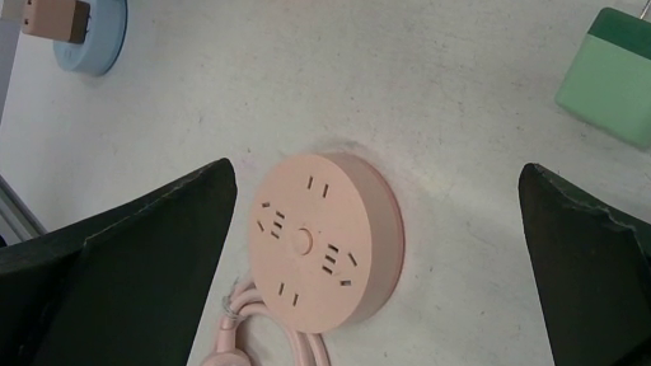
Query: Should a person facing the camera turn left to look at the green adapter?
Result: Yes.
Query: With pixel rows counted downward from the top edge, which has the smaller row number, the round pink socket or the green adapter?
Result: The green adapter.
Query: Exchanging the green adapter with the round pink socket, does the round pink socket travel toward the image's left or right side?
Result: Right.
